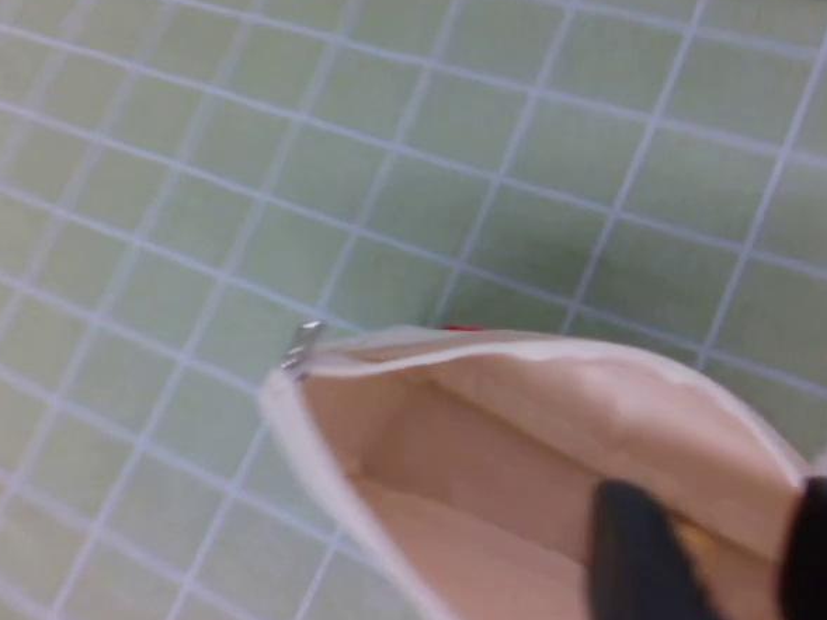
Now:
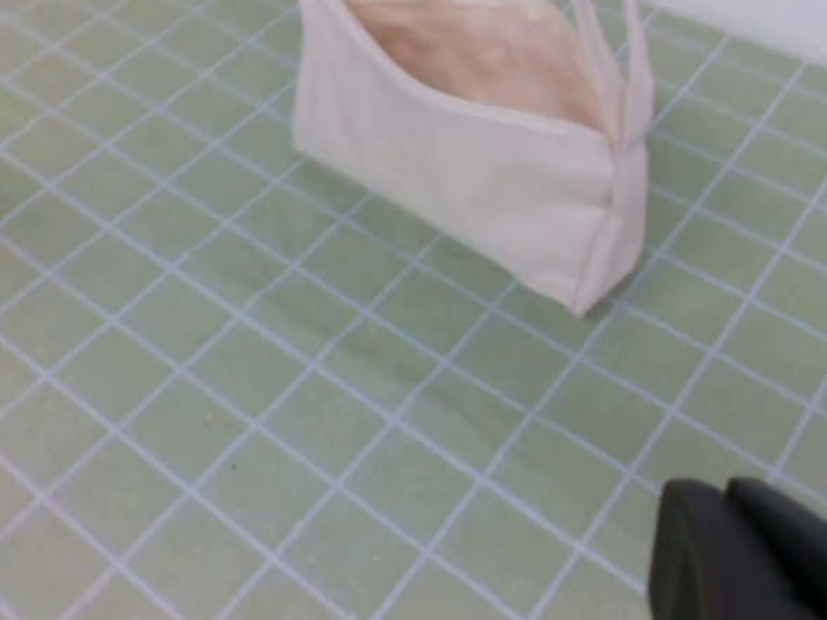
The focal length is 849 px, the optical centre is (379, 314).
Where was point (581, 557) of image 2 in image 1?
out of view
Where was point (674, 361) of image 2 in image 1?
out of view
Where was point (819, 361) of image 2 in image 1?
out of view
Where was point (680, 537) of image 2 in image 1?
on the gripper
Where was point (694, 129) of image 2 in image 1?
out of view
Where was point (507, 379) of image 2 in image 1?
out of view
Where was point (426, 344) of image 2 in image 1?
out of view
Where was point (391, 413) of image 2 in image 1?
out of view
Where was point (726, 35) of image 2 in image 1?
out of view
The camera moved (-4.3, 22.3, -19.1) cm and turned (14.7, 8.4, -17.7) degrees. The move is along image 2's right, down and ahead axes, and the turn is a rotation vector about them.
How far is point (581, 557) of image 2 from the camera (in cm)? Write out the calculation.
In image 1: out of view, so can't triangulate
Depth: about 35.0 cm
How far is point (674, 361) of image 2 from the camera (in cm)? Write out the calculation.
In image 1: out of view, so can't triangulate
Depth: about 40.3 cm
